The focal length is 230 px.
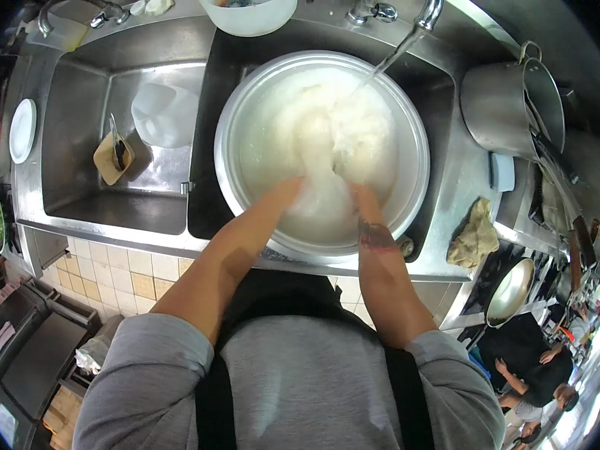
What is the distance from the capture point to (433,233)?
47.6cm

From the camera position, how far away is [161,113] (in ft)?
1.375

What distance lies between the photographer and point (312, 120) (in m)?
0.497

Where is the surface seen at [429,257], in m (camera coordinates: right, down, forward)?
(0.324, 0.077, 0.509)

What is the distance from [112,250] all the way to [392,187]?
173.9 centimetres

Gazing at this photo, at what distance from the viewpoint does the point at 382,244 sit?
36.3 centimetres

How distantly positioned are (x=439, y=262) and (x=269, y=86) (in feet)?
1.923

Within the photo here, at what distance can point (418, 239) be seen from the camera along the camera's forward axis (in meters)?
0.496

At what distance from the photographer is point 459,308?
0.625 meters

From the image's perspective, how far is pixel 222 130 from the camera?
38.2 cm

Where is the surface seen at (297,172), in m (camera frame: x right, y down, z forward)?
(-0.006, -0.123, 0.529)

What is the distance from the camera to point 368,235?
388 mm

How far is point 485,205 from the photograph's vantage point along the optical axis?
45.0 centimetres

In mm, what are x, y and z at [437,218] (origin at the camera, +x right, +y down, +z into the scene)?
(316, -17, 466)
